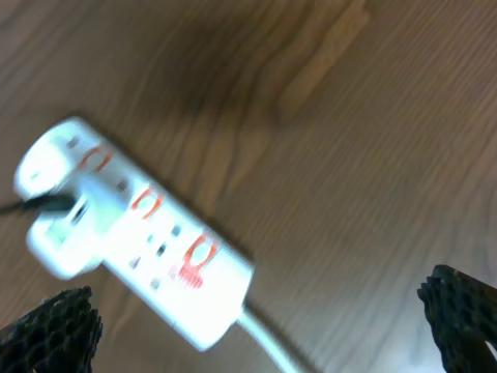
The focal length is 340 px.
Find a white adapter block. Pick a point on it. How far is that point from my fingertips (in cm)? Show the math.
Where the fingertips would meet: pixel (244, 308), depth: about 9.5 cm
White adapter block: pixel (129, 229), depth: about 24.6 cm
Ahead = object depth - fingertip depth = 24.6 - 9.5 = 15.1 cm
Right of the fingertips: about -8.5 cm
Down from the fingertips: about -0.2 cm
Straight-line distance = sqrt(ahead^2 + right^2 + down^2) = sqrt(15.1^2 + (-8.5)^2 + (-0.2)^2) = 17.3 cm
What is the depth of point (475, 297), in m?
0.07
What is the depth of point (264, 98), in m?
0.26
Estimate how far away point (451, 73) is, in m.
0.24
